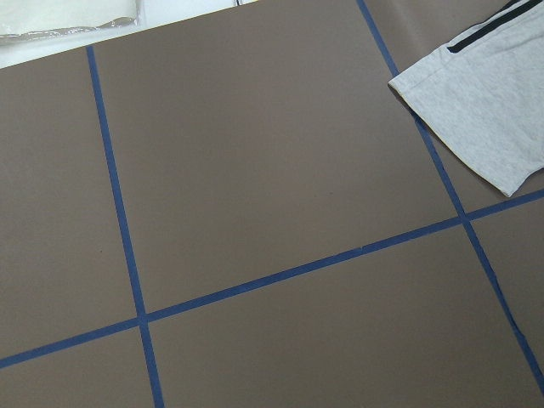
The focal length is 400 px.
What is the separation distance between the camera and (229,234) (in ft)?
1.593

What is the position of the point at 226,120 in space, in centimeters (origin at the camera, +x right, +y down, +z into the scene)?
(-6.2, -11.6, 53.2)

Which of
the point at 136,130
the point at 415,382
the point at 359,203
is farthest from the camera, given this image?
the point at 136,130

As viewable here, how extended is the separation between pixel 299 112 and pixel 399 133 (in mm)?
135

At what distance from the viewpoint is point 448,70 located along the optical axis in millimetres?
545

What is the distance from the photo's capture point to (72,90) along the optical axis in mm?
551

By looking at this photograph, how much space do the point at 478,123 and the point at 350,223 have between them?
22.2 centimetres

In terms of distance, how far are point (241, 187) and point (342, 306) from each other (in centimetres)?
19.0

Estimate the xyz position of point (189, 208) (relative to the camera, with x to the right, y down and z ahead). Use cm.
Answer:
(-10.4, 0.3, 49.6)

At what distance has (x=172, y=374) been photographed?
43.9 centimetres

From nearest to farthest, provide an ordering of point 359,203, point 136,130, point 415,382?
1. point 415,382
2. point 359,203
3. point 136,130

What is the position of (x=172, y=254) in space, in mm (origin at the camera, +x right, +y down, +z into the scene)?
(-121, 58, 480)

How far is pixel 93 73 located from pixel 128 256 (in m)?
0.272

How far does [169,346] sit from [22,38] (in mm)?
533

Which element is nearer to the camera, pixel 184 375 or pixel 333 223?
pixel 184 375

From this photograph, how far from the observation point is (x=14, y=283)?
18.62 inches

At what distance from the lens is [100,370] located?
44.2 cm

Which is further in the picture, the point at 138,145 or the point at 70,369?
the point at 138,145

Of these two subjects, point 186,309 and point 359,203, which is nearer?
point 186,309

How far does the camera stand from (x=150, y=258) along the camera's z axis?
1.571ft

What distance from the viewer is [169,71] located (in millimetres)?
557

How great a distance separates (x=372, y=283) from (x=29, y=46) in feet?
2.030

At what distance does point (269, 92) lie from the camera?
0.544 m
